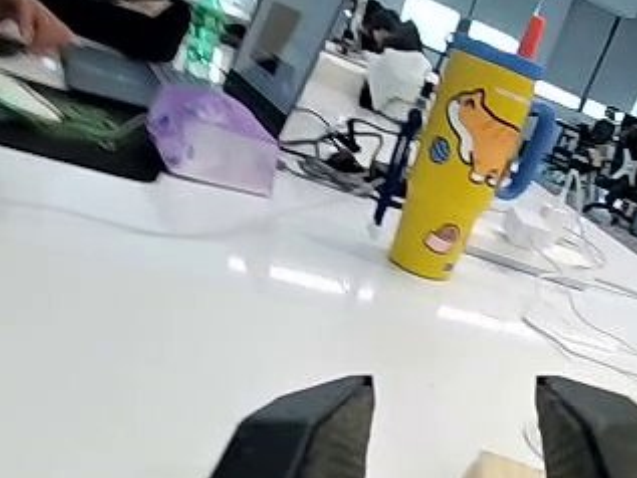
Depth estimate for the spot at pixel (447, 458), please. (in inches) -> Approximately 11.8 in
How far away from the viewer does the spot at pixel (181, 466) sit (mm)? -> Approximately 254 mm
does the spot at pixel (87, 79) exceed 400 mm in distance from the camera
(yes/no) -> Yes
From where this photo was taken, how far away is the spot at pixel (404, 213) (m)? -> Approximately 0.586 m
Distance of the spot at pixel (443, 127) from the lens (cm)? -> Approximately 54.9 cm
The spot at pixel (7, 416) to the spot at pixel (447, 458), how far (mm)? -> Approximately 194 mm
